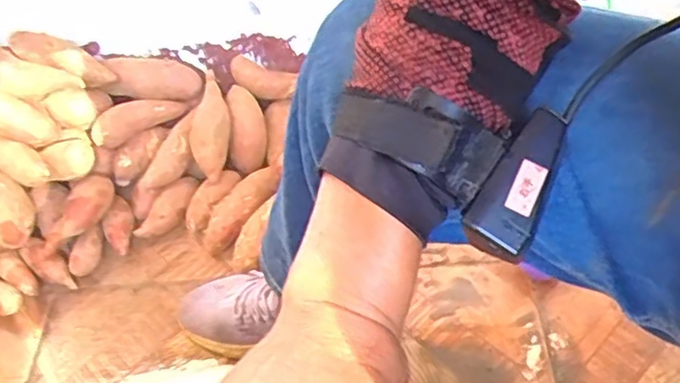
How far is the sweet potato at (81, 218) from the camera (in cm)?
87.4
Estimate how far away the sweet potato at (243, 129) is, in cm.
93.3
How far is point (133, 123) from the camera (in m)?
0.897
